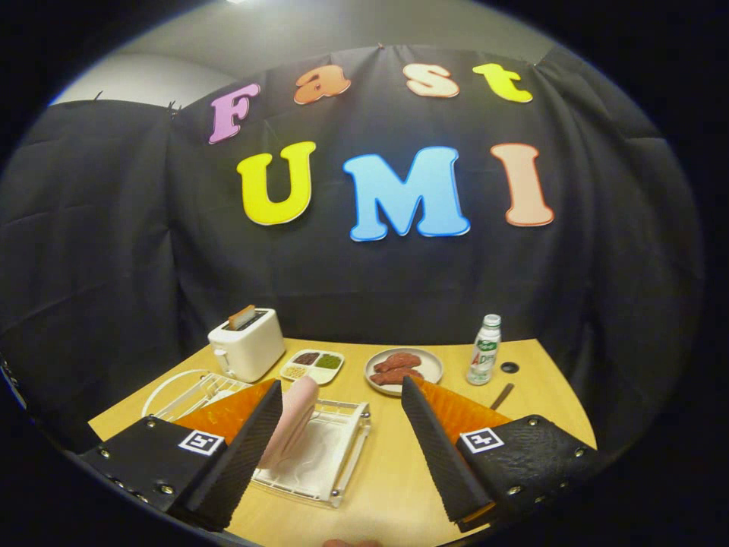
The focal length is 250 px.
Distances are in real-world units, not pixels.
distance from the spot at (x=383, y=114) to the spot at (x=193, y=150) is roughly 794 millimetres
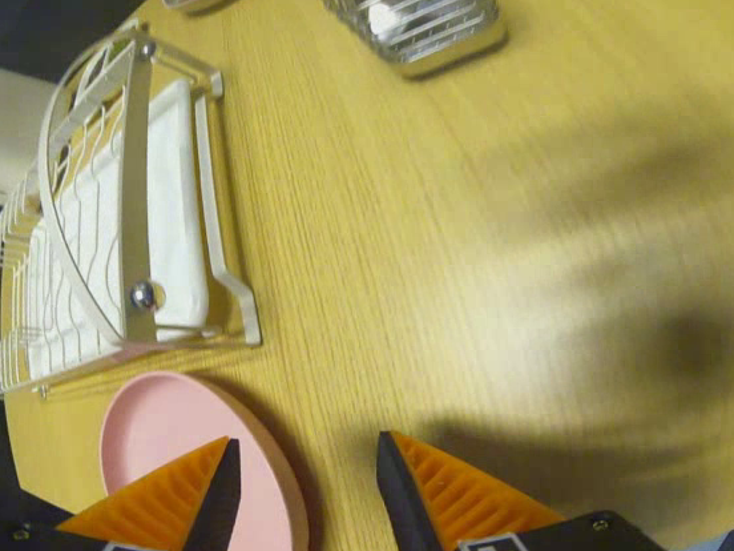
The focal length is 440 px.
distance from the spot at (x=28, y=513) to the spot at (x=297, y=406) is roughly 1055 millimetres
